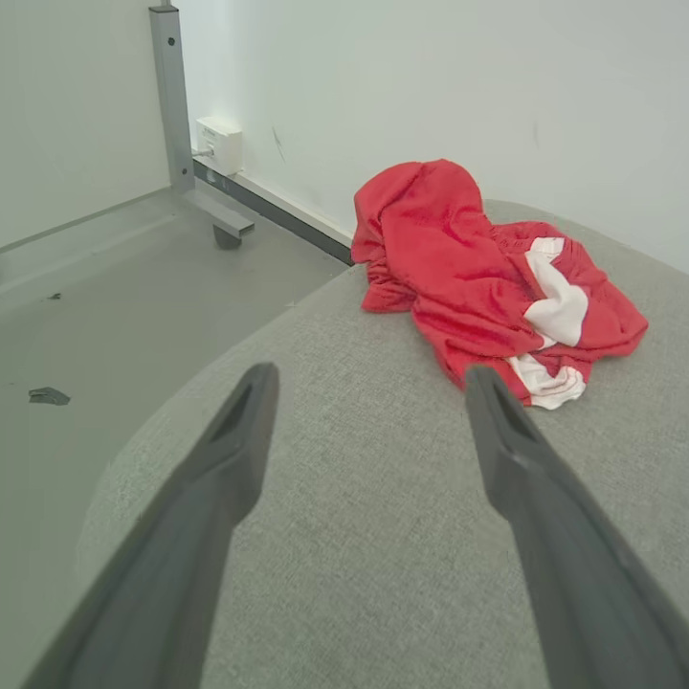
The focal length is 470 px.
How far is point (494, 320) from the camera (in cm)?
28.7
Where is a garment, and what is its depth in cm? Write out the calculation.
Pixel: (478, 277)
Edge pixels: (362, 187), (590, 372)
Span in the image = sqrt((590 - 362)**2 + (372 - 187)**2) = 294 px
Actual span ~ 20.4 cm
Distance from the camera = focal length * actual span / span in the image = 470 * 20.4 / 294 = 32.6 cm
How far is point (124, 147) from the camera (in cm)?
76.4
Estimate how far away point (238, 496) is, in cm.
8.2
